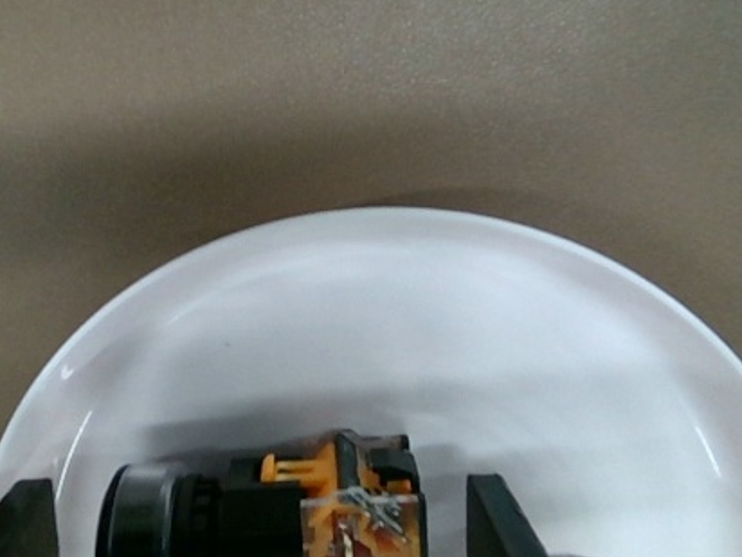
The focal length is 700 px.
the white plate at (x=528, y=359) offset above or below gripper aim (wrist camera) - 1.3 in up
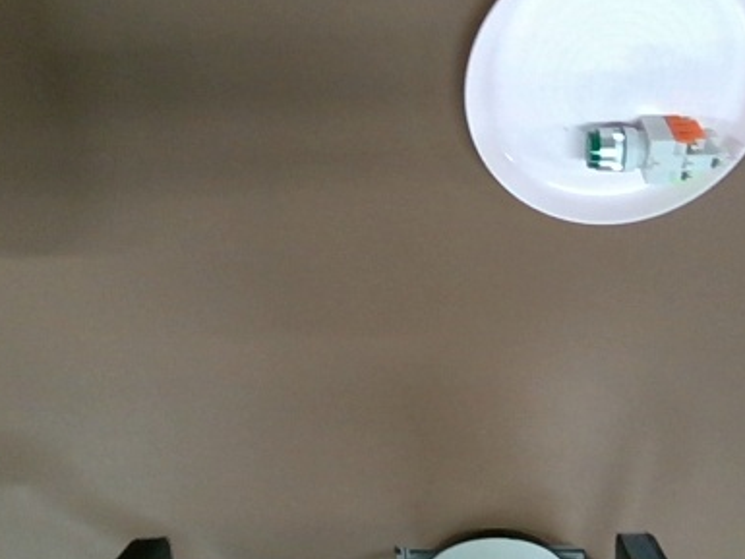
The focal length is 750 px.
the plate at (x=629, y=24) offset above or below gripper aim (wrist camera) - 6.8 in up
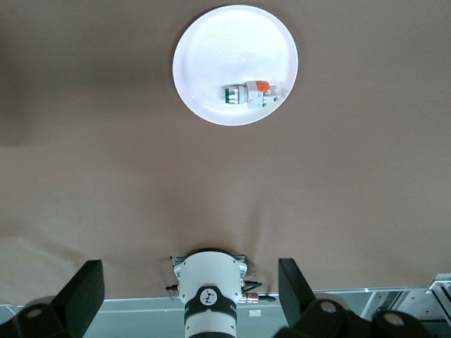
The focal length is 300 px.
the plate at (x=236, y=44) offset above or below gripper aim (wrist camera) - 7.4 in up
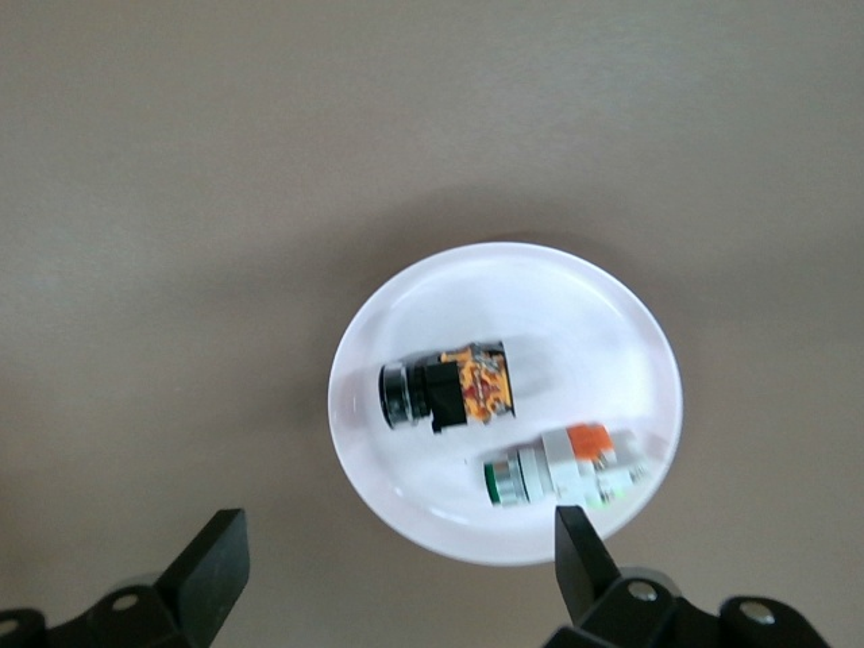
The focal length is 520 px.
the white plate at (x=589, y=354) offset above or below gripper aim (wrist camera) - 1.2 in up
